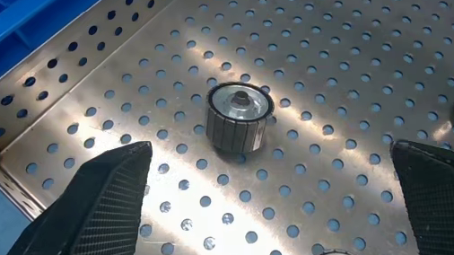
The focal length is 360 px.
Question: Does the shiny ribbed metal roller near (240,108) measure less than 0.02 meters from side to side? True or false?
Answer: False

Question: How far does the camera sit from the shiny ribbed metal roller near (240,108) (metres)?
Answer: 0.198 meters

